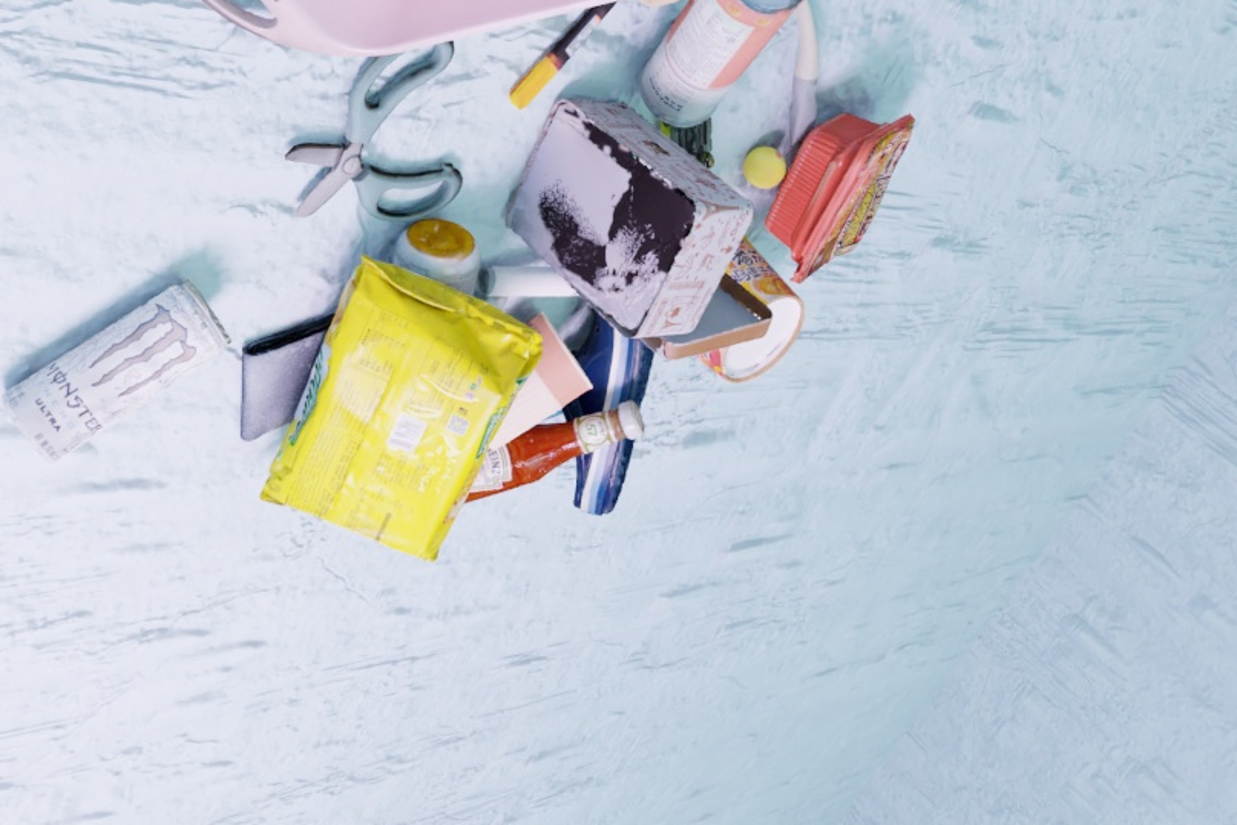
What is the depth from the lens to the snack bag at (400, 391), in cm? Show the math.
Edge pixels: (461, 291), (356, 533)
Actual span parallel to the image plane ~ 20.5 cm
Apparent span = sqrt((461 - 356)**2 + (533 - 291)**2) = 264 px
Focal length ~ 1410 px
Depth = focal length * actual span / apparent span = 1410 * 20.5 / 264 = 109.5 cm
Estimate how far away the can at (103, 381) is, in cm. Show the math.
Edge pixels: (21, 430), (209, 306)
Actual span parallel to the image plane ~ 15.5 cm
Apparent span = sqrt((209 - 21)**2 + (430 - 306)**2) = 225 px
Depth = focal length * actual span / apparent span = 1410 * 15.5 / 225 = 97.1 cm
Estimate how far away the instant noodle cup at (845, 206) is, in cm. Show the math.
Edge pixels: (864, 119), (792, 280)
Actual span parallel to the image plane ~ 17.3 cm
Apparent span = sqrt((864 - 792)**2 + (280 - 119)**2) = 176 px
Depth = focal length * actual span / apparent span = 1410 * 17.3 / 176 = 138.6 cm
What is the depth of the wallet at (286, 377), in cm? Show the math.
Edge pixels: (333, 313), (243, 439)
Actual span parallel to the image plane ~ 12.4 cm
Apparent span = sqrt((333 - 243)**2 + (439 - 313)**2) = 155 px
Depth = focal length * actual span / apparent span = 1410 * 12.4 / 155 = 112.8 cm
